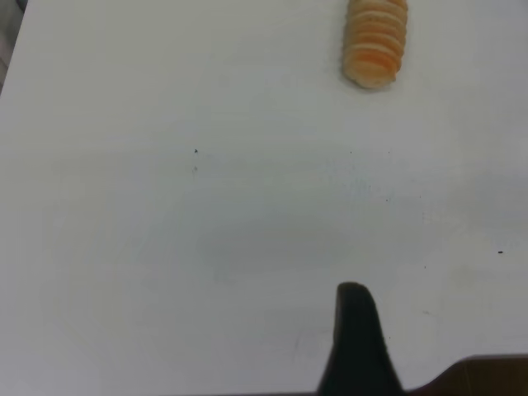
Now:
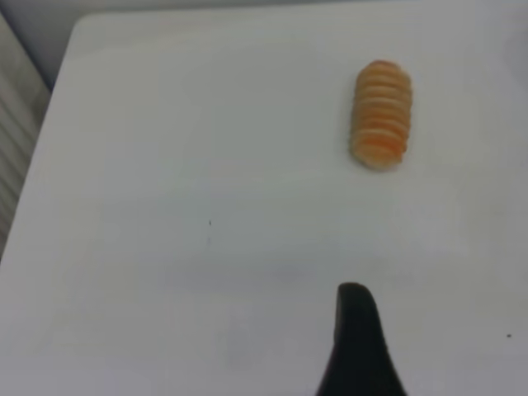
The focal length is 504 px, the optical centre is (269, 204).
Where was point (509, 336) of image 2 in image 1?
[501, 253]
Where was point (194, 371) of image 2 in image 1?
[180, 291]
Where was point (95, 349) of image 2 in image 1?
[77, 270]
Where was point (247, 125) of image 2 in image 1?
[233, 44]
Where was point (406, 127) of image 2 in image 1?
[401, 42]
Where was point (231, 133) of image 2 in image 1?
[216, 51]
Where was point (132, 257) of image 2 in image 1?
[114, 179]
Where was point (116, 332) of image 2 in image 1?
[99, 253]
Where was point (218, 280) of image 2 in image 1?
[204, 202]
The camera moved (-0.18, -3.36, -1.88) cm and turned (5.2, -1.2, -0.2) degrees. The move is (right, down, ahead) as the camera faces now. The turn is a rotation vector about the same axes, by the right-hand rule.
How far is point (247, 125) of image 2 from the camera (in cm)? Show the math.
Match in image 1: (233, 44)
Lens distortion: small
Without the rotation = (233, 44) rotated by (-5.2, 1.2, 0.2) degrees = (245, 93)
Disparity in y = 93 - 125 = -32 px
Pixels from centre = 93 - 204 = -111 px
Depth = (focal length * move down - pixels from centre * move ahead) / disparity = (504 * (-3.36) - (-111) * (-1.88)) / (-32) = (-1693.44 - 208.68) / (-32) = -1902.12 / (-32) = 59.4 cm
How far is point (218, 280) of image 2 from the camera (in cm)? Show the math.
Match in image 1: (204, 202)
Lens distortion: small
Without the rotation = (204, 202) rotated by (-5.2, 1.2, 0.2) degrees = (214, 248)
Disparity in y = 248 - 280 = -32 px
Pixels from centre = 248 - 204 = 44 px
Depth = (focal length * move down - pixels from centre * move ahead) / disparity = (504 * (-3.36) - 44 * (-1.88)) / (-32) = (-1693.44 - (-82.72)) / (-32) = -1610.72 / (-32) = 50.3 cm
